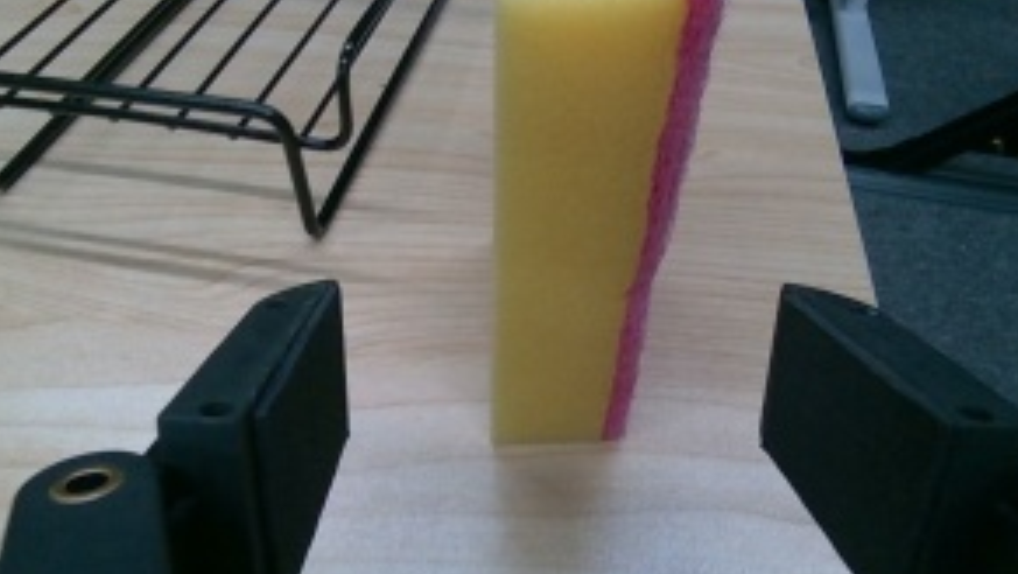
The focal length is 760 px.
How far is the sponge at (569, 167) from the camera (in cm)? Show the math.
Physical size ≈ 2.8 cm
Endpoints: (493, 166), (682, 169)
Size in pixels = √((682 - 493)² + (169 - 166)²) = 189 px
Distance = focal length × physical size / size in pixels = 760 × 2.8 / 189 = 11.3 cm
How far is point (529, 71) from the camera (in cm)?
10.2
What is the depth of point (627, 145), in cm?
11.0
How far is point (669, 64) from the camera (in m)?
0.101
